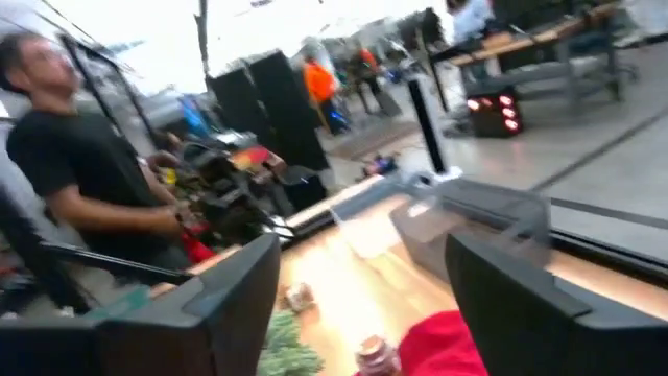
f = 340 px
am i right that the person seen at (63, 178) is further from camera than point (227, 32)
no
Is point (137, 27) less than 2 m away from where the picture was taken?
no
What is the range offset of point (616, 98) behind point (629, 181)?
1.07 m
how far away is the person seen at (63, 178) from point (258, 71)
2.41 m
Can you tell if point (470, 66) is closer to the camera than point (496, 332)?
no
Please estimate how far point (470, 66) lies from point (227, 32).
2.65 m
